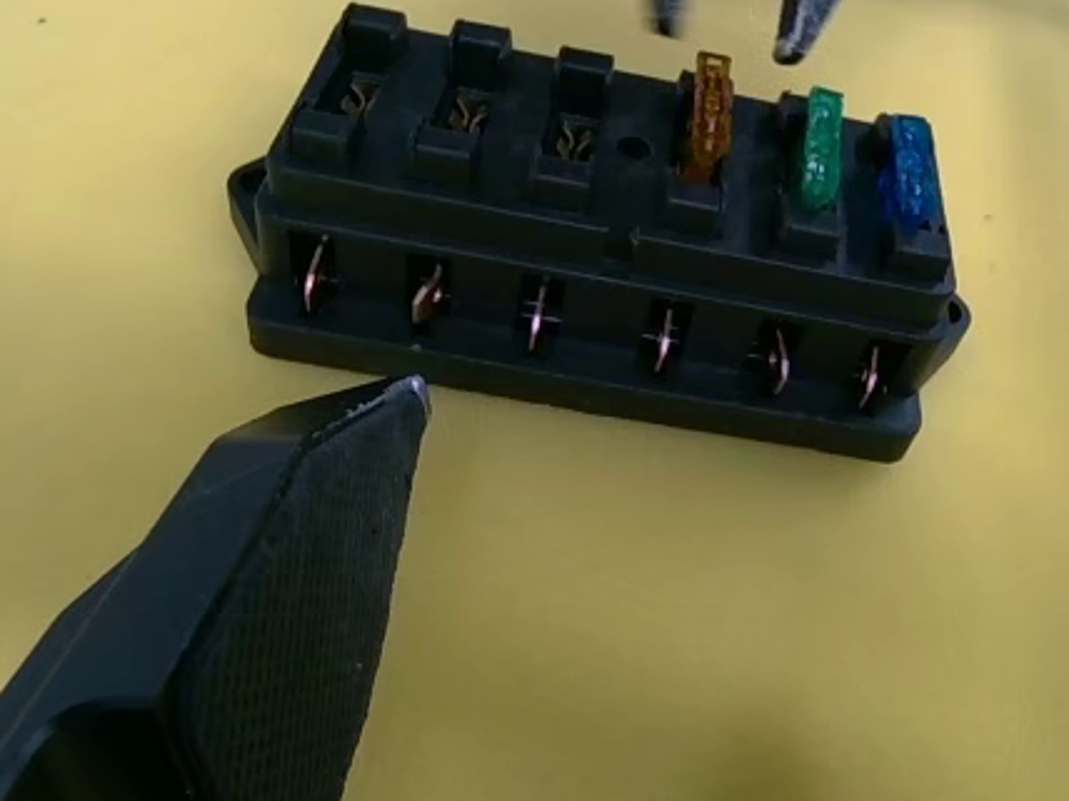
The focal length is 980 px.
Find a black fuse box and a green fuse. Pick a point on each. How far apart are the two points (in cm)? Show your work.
Black fuse box: at (473, 210), depth ≈ 12.5 cm
Green fuse: at (822, 140), depth ≈ 13.7 cm
Difference across the image ≈ 4.8 cm
Depth difference = 13.7 - 12.5 = 1.2 cm
Total distance = √(difference across the image² + depth difference²) = √(4.8² + 1.2²) = 4.9 cm
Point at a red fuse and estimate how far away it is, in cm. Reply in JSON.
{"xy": [710, 86], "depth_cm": 13.7}
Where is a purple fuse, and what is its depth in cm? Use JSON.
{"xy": [910, 160], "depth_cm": 14.0}
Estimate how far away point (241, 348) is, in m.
0.14
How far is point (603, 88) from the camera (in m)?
0.14
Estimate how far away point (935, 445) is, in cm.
15.1
